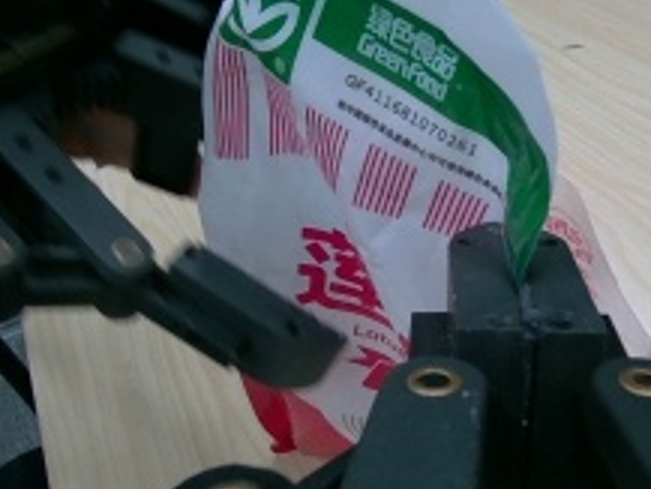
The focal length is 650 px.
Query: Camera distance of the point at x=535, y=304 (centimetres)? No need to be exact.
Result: ~8 centimetres
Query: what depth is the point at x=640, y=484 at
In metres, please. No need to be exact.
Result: ~0.06 metres
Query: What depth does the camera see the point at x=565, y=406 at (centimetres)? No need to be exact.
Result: ~8 centimetres
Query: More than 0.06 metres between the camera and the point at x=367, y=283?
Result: Yes
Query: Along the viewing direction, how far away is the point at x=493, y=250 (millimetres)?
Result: ~100 millimetres
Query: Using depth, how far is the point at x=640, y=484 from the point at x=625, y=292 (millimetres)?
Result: ~241 millimetres
